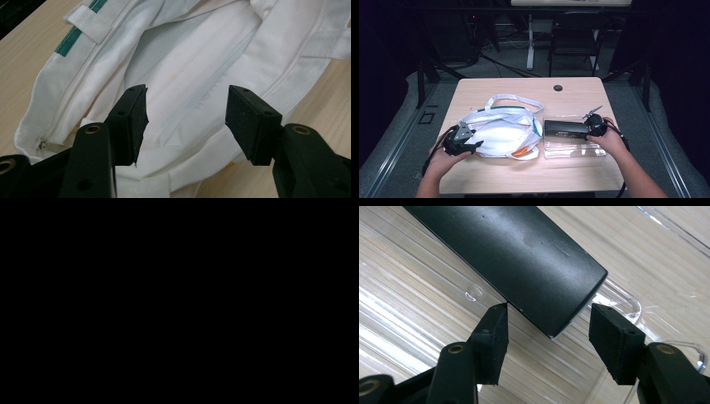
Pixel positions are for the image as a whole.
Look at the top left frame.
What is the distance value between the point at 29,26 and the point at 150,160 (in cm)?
38.6

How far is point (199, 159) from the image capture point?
0.474 feet

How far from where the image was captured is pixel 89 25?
6.91 inches

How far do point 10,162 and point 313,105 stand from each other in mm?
222

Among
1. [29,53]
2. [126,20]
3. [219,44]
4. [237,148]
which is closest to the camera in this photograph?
[237,148]

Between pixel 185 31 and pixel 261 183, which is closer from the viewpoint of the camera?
pixel 261 183

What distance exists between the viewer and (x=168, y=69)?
228mm

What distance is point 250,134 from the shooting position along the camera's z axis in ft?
0.272

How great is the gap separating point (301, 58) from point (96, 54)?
0.638 ft

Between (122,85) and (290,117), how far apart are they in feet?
0.630

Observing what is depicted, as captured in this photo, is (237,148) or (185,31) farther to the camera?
(185,31)

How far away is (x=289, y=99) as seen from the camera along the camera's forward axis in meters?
0.142

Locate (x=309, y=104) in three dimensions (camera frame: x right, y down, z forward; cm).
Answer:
(13.1, 0.5, 17.5)

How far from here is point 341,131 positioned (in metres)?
0.161

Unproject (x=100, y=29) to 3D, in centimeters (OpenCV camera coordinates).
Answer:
(-7.6, -7.1, 18.2)

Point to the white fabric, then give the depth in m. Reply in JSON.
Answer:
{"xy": [199, 54], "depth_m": 0.225}

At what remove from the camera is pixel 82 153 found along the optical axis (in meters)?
0.061

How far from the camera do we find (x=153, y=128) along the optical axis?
20.2cm
